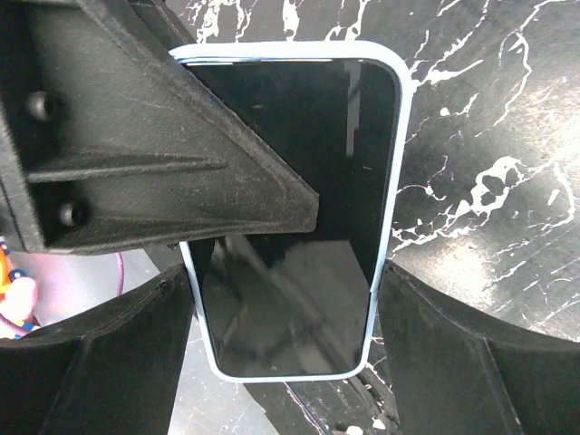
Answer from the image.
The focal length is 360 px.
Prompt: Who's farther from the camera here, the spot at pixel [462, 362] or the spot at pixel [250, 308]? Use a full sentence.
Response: Comparing how far the spot at pixel [462, 362] and the spot at pixel [250, 308] are from the camera, the farther is the spot at pixel [250, 308].

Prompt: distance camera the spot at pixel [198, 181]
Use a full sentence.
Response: The camera depth at the spot at pixel [198, 181] is 4.0 in.

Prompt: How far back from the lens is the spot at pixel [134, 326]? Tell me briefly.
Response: The depth of the spot at pixel [134, 326] is 3.5 in.

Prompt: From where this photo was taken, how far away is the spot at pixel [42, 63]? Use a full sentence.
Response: Looking through the camera, the spot at pixel [42, 63] is about 3.2 in away.

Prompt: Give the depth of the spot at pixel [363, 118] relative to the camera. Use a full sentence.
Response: Relative to the camera, the spot at pixel [363, 118] sits at a depth of 4.1 in.

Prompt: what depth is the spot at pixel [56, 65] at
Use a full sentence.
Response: The estimated depth of the spot at pixel [56, 65] from the camera is 3.3 in.

